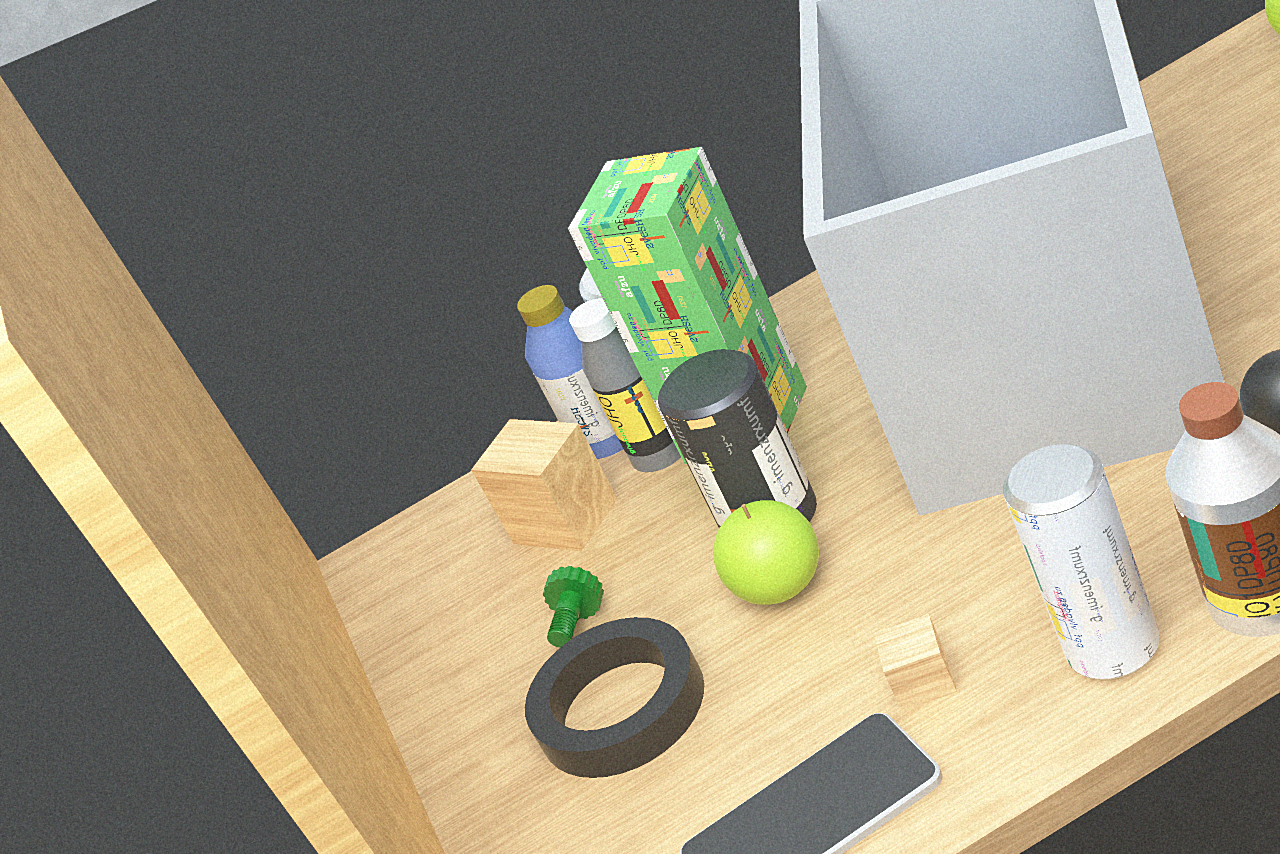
In this picture, how far from the camera is the point at (499, 768)? 1.27 meters
Report the point-to-point distance between the can at (733, 434) and the point at (39, 292). 0.48 meters
If I drew a straight line from the block at (545, 484) to the bottle at (1229, 508), how long would it be? 0.48 meters
Say the depth of the bottle at (1229, 508). 1.06 meters
How far off is the point at (1221, 72) from the point at (549, 379)? 0.56 meters
Measure how far the point at (499, 768) and the point at (94, 835) are from each other. 1.25 meters
Report the depth value at the block at (545, 484). 1.37 meters
